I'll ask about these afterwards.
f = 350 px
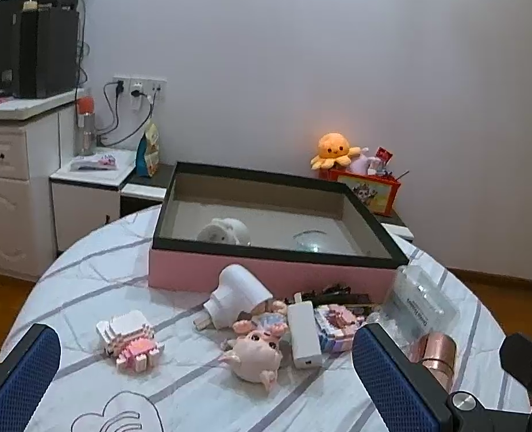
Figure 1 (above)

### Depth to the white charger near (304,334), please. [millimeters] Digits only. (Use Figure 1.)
278

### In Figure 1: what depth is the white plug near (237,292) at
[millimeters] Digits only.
303

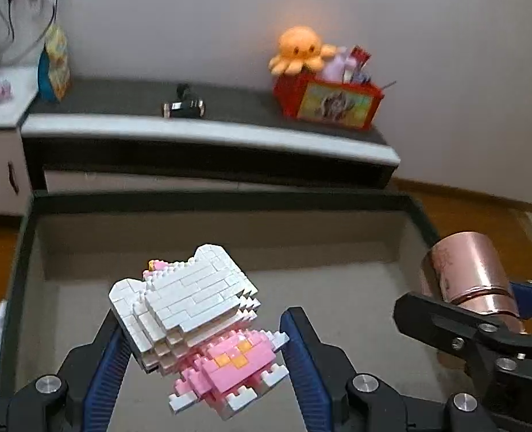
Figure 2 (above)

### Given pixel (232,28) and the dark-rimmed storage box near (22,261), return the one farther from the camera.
pixel (232,28)

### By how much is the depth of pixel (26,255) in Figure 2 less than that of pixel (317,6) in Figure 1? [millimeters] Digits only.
1172

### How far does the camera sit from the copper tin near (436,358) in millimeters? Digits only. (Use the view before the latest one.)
267

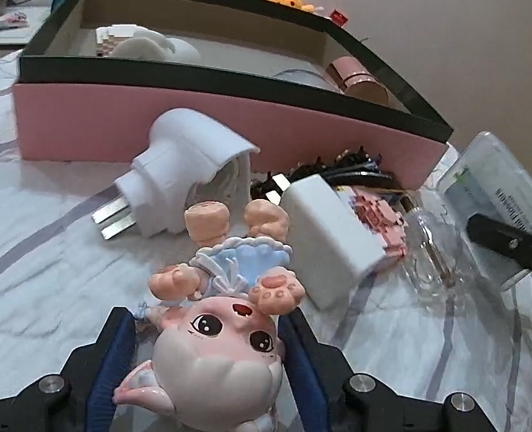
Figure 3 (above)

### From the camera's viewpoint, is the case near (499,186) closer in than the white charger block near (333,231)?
No.

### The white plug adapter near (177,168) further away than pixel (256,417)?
Yes.

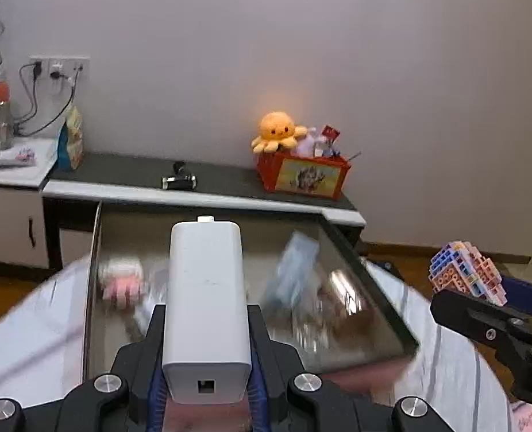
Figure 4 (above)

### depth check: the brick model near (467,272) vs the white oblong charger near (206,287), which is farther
brick model

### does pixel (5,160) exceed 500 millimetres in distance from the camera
Yes.

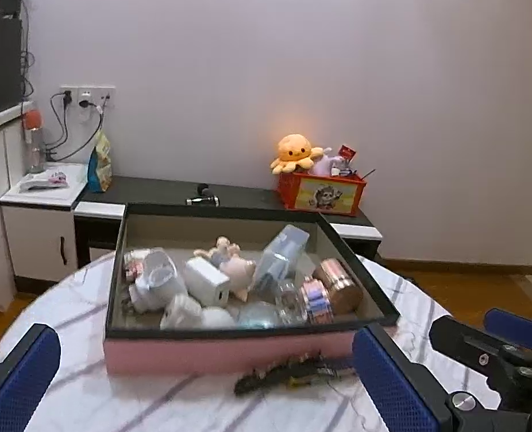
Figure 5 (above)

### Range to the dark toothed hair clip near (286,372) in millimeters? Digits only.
296

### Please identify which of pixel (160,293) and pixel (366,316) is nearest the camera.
pixel (160,293)

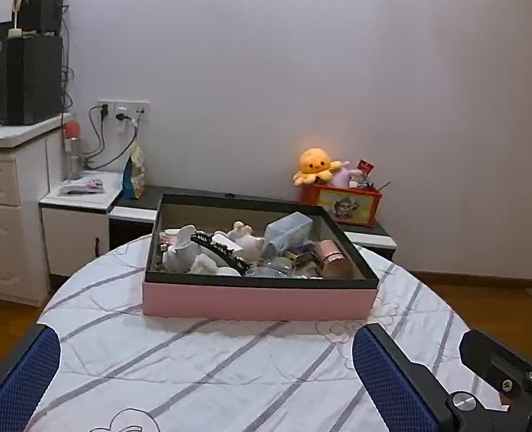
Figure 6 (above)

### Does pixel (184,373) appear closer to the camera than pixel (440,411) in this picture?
No.

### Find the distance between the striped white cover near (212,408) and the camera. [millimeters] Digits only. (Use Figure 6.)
274

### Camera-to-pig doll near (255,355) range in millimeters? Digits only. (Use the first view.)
255

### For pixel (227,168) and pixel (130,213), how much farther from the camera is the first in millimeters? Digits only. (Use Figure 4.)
1077

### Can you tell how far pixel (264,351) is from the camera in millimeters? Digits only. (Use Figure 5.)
293

